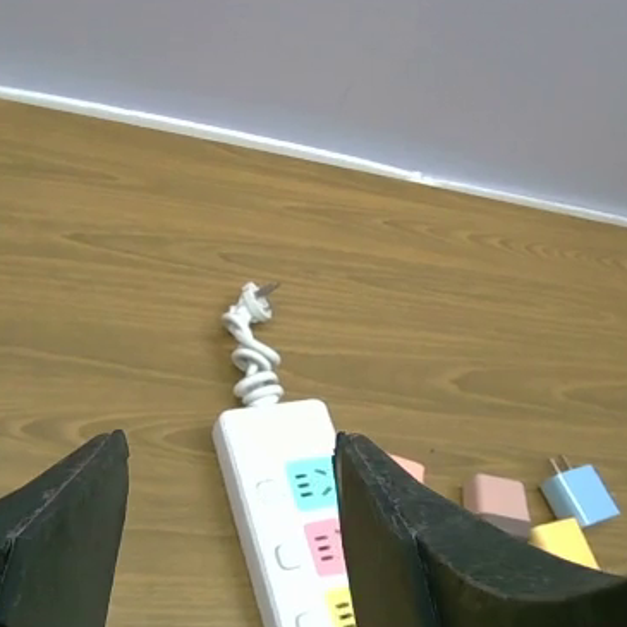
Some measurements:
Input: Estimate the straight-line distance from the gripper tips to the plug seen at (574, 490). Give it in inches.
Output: 17
